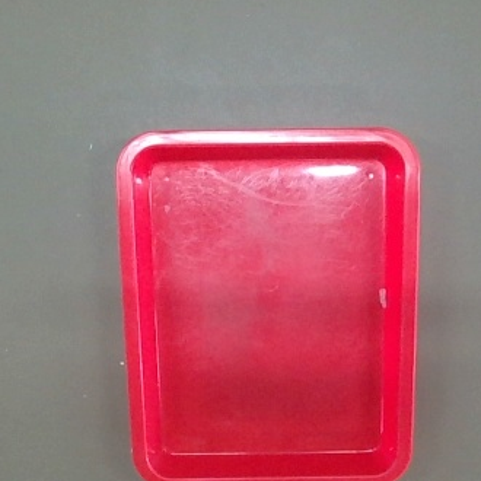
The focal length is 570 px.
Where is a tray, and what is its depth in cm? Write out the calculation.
Pixel: (270, 241)
Edges: (124, 312), (415, 306)
Span in the image = √((415 - 124)² + (312 - 306)²) = 291 px
True span ≈ 26.9 cm
Depth = focal length · true span / span in the image = 570 · 26.9 / 291 = 52.7 cm
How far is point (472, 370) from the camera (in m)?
0.55
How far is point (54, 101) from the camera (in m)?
0.51
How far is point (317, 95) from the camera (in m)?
0.51
